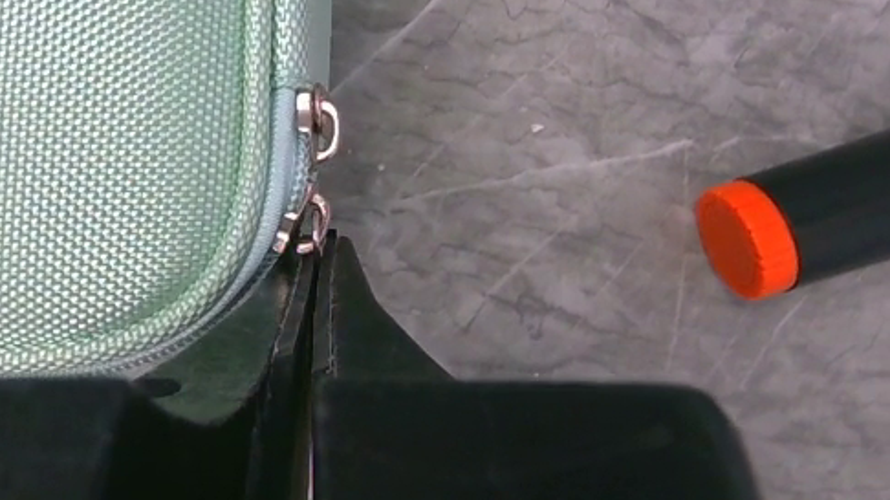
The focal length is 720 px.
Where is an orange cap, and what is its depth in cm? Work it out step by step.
Position in the image: (746, 237)
Endpoints: (727, 184), (767, 296)
Span in pixels = sqrt((767 - 727)**2 + (296 - 184)**2) = 119 px
Actual span ~ 3.1 cm
Depth = focal length * actual span / span in pixels = 720 * 3.1 / 119 = 18.8 cm
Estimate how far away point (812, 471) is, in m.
0.213
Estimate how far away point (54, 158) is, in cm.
14.2
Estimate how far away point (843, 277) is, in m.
0.216
